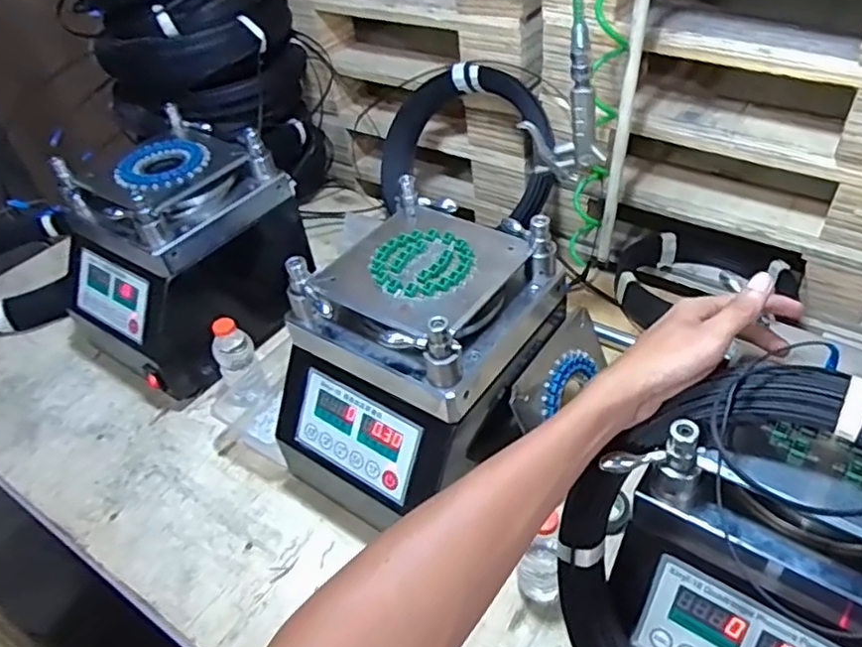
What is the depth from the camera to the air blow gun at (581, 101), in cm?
71.5
